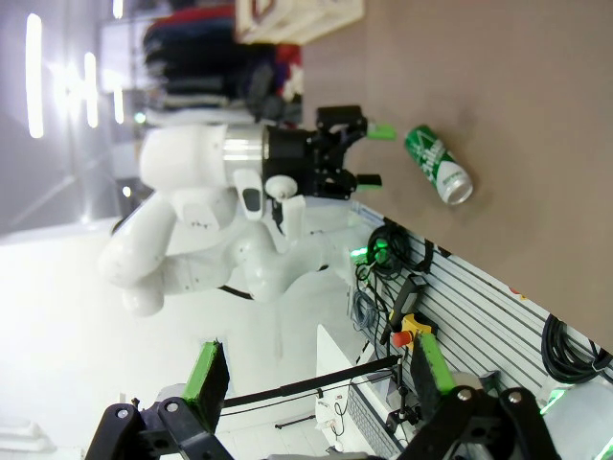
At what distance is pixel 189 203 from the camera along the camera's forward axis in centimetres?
48.5

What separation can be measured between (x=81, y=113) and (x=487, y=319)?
6.018 ft

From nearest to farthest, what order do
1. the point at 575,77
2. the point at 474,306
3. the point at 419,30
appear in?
the point at 575,77, the point at 419,30, the point at 474,306

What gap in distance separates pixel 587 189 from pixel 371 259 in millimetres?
581

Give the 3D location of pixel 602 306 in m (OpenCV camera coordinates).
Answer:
(0.314, 0.074, 0.278)

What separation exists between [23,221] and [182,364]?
1.18 meters

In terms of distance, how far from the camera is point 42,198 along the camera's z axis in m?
1.44

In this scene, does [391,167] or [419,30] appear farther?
[391,167]

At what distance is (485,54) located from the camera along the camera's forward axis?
1.250 ft

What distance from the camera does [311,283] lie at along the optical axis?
1.70m

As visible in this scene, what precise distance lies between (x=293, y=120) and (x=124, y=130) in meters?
0.83

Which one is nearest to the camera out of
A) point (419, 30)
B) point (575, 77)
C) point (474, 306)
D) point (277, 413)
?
point (575, 77)

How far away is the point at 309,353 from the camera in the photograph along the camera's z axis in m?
1.83

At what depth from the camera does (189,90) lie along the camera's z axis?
4.945ft

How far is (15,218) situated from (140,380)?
3.724 ft

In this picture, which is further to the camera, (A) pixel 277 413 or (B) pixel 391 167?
(A) pixel 277 413

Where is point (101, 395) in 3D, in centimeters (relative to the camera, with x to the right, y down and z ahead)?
(-119.6, 89.5, 158.9)

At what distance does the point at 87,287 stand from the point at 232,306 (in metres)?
0.72

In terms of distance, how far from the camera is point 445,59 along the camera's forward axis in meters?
0.45

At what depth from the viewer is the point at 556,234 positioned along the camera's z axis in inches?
13.17

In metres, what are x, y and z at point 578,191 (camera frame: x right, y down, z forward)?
(0.288, -0.050, 0.298)

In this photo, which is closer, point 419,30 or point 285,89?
point 419,30

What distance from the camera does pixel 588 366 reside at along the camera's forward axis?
1.236 feet
